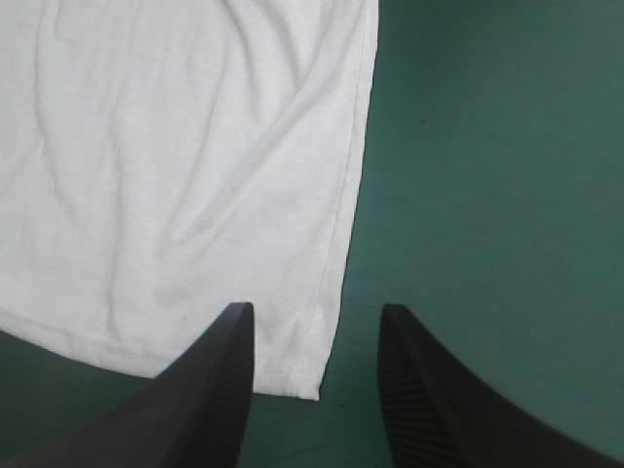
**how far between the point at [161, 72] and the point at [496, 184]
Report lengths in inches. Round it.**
10 in

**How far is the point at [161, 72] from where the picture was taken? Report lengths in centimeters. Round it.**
35 cm

